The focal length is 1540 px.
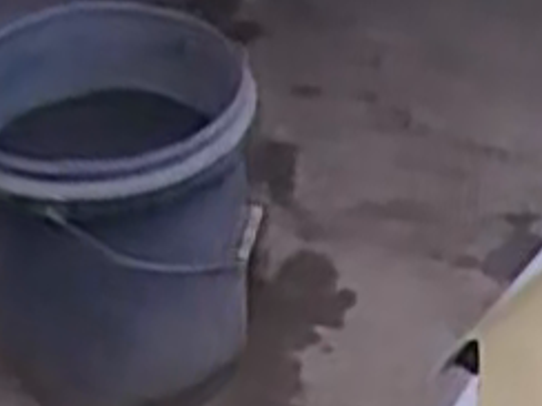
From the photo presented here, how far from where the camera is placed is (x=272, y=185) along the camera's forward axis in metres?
1.62

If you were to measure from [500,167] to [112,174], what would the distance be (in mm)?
452

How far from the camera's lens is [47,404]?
1.53 meters

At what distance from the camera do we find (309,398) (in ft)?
5.02

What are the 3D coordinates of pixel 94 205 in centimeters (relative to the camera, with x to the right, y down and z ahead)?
(-15.1, 0.2, 131.8)

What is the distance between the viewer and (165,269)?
4.475ft

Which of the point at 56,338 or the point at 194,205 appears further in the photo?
the point at 56,338

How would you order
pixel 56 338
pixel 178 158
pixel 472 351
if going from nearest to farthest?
1. pixel 472 351
2. pixel 178 158
3. pixel 56 338

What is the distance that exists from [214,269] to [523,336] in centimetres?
78.9

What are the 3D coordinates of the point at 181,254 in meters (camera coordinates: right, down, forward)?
(-0.079, 0.045, 1.355)

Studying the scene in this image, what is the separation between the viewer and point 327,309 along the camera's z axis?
1590mm

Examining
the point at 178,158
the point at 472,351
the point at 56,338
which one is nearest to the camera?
the point at 472,351

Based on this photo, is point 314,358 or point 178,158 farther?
point 314,358

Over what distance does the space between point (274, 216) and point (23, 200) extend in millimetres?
390

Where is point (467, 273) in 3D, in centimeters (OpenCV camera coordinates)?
(19.7, 7.2, 157.9)

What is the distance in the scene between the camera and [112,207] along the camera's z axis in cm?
131.7

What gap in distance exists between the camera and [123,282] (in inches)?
53.07

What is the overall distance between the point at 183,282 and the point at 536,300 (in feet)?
2.65

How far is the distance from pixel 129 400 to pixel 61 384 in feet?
0.25

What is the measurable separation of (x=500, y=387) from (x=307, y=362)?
0.97 meters

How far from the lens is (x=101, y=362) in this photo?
1.44 metres

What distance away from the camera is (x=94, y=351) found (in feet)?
4.69
